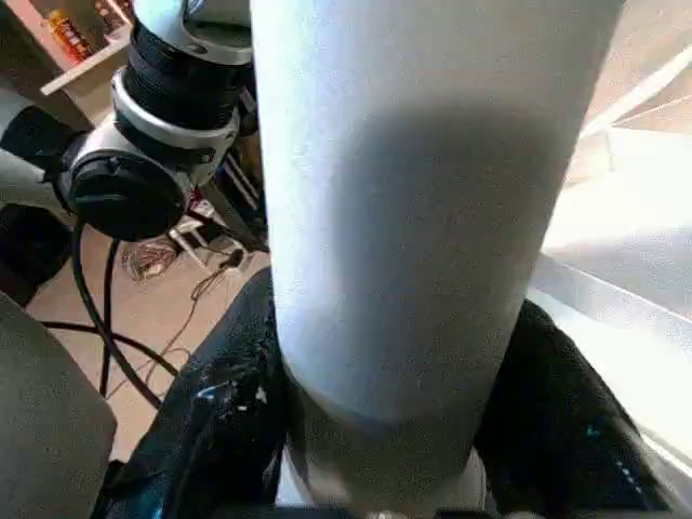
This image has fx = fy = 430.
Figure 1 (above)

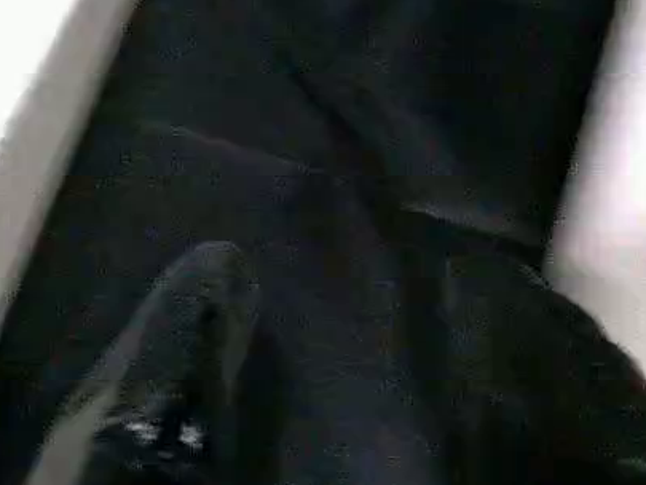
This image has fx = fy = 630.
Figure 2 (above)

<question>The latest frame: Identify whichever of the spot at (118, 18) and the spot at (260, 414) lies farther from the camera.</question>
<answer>the spot at (118, 18)</answer>
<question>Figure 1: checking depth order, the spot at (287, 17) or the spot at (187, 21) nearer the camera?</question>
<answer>the spot at (287, 17)</answer>
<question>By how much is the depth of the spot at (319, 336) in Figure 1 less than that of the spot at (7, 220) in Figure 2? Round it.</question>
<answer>12 centimetres</answer>
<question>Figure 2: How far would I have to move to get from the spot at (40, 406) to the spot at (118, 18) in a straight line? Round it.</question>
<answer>roughly 16 centimetres</answer>
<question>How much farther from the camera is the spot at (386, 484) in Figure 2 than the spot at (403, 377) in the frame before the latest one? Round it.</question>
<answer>10 centimetres</answer>
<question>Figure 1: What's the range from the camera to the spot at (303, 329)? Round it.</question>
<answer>roughly 7 centimetres</answer>
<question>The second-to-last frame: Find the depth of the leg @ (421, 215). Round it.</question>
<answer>roughly 5 centimetres</answer>
